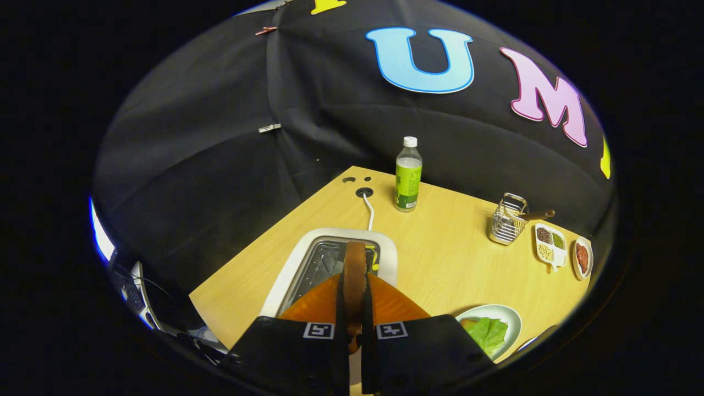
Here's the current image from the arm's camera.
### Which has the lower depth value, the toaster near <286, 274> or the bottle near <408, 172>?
Should be the toaster.

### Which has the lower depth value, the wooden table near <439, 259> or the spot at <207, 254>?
Should be the wooden table near <439, 259>.

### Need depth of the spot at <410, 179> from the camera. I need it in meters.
0.402 meters, roughly.

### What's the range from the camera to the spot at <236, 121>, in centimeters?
Its depth is about 52.8 centimeters.

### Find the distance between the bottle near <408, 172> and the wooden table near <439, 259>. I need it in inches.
Around 8.9 inches.

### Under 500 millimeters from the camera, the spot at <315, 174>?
nope

